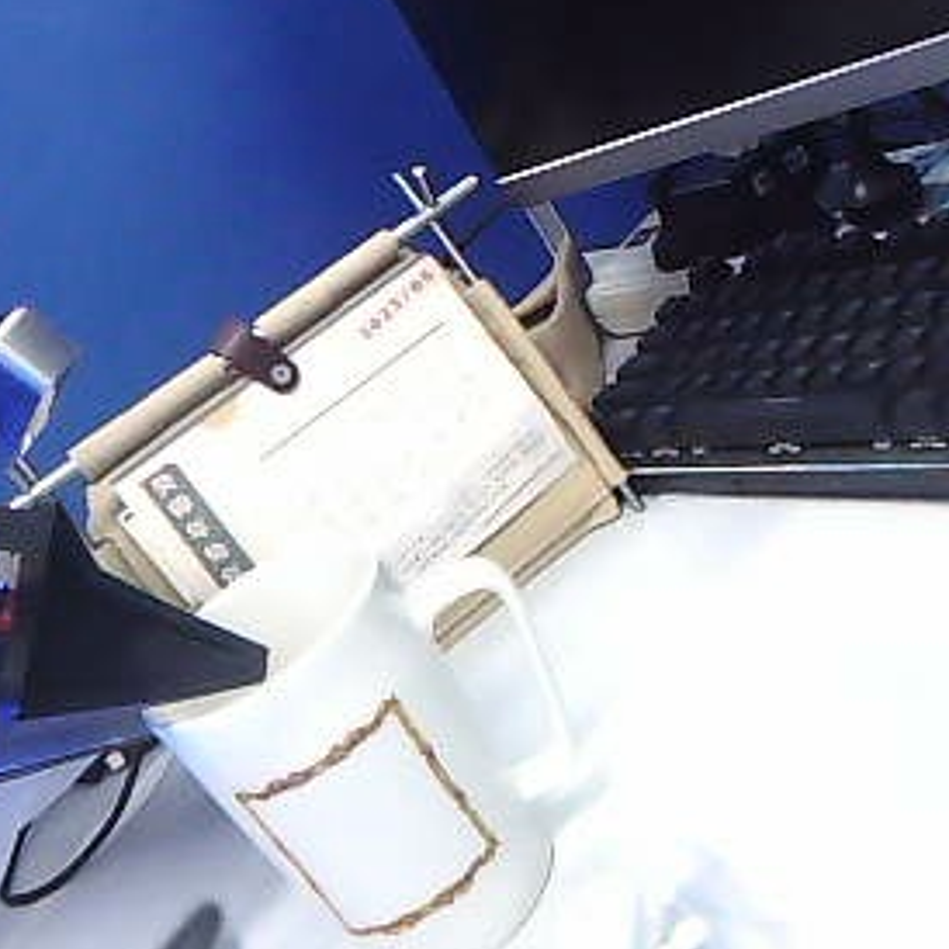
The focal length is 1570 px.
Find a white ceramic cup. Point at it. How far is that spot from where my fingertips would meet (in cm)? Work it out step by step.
Where the fingertips would meet: at (437, 920), depth ≈ 9.6 cm
White ceramic cup: at (351, 763), depth ≈ 45.7 cm
Ahead = object depth - fingertip depth = 45.7 - 9.6 = 36.1 cm
Right of the fingertips ≈ -5.9 cm
Down from the fingertips ≈ 9.5 cm
Distance = √(ahead² + right² + down²) = √(36.1² + (-5.9)² + 9.5²) = 37.8 cm
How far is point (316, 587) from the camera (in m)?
0.510
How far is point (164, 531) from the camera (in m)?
0.639
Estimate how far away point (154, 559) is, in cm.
63.7
